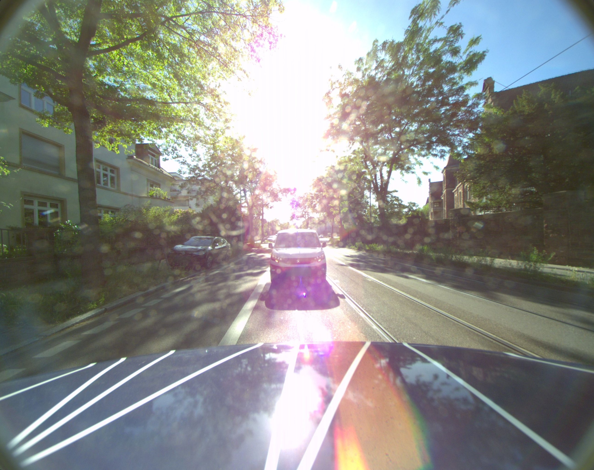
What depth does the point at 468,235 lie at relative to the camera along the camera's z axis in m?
12.1

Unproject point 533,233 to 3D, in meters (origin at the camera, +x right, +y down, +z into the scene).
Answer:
(9.96, -0.17, 8.83)

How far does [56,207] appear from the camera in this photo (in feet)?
40.5

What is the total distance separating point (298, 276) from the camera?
5829 mm

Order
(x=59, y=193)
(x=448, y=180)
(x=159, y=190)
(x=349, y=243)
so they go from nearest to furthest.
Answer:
(x=59, y=193) → (x=159, y=190) → (x=349, y=243) → (x=448, y=180)

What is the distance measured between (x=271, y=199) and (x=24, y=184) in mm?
30796

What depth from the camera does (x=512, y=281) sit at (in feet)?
21.2

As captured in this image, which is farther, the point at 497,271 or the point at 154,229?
the point at 154,229

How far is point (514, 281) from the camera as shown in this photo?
6.46m

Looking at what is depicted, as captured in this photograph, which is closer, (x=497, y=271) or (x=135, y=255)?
(x=497, y=271)

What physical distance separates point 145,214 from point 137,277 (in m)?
13.2

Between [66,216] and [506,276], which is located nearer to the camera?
[506,276]

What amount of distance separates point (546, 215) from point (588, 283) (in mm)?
4405

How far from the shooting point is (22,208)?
10.4m

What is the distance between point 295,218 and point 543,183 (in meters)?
61.9

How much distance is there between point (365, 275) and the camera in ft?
27.1

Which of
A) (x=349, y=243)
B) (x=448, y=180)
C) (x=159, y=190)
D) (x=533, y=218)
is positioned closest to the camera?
(x=533, y=218)

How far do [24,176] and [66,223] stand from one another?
2.97m

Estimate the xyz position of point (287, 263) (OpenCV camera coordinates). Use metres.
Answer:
(-0.31, 0.74, 5.98)

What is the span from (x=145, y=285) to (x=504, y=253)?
1519 centimetres

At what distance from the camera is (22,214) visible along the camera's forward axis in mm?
10405

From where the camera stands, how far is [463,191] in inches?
1661

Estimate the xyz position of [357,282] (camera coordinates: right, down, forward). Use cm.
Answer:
(206, 156, 726)
